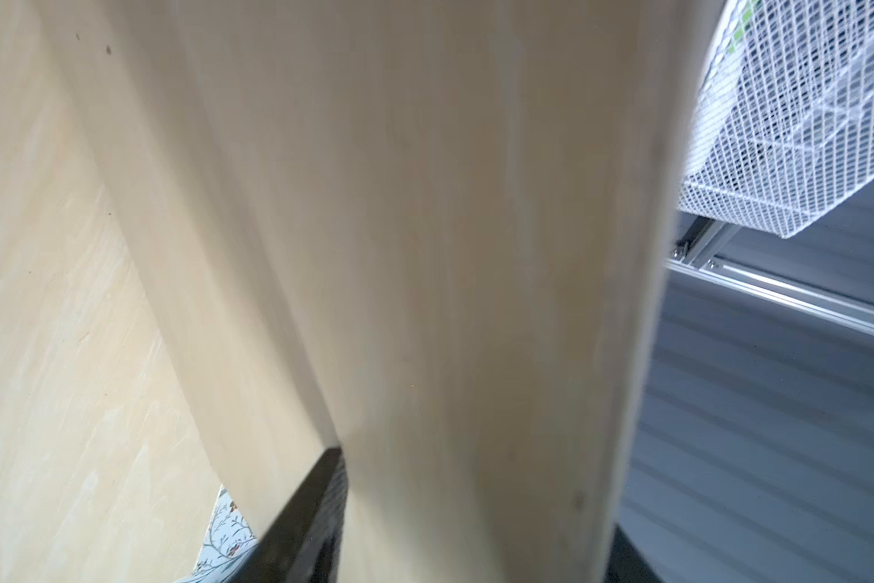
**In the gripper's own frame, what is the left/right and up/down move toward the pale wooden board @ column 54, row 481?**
Left 26.7 cm / down 16.8 cm.

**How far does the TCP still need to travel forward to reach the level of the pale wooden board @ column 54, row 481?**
Around 10.6 cm.

